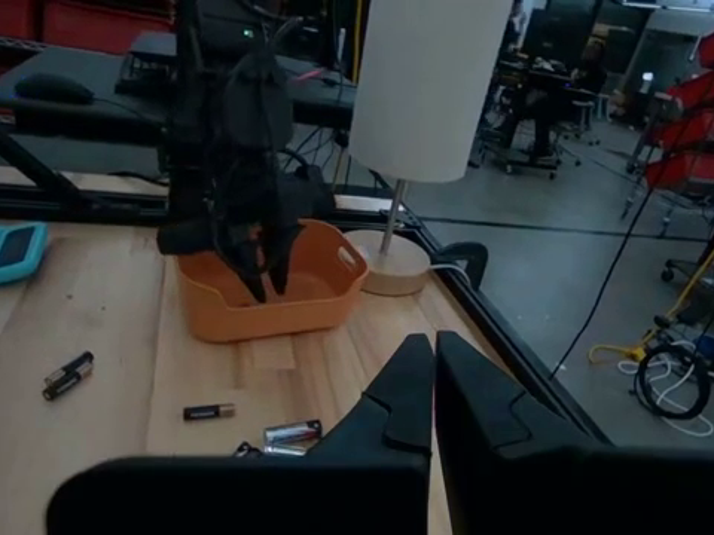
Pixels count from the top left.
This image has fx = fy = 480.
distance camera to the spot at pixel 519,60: 427.0 cm
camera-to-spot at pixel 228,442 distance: 40.5 cm
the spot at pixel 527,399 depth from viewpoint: 7.1 cm
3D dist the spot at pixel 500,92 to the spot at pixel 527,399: 495.0 cm
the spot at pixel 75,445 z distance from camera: 37.6 cm
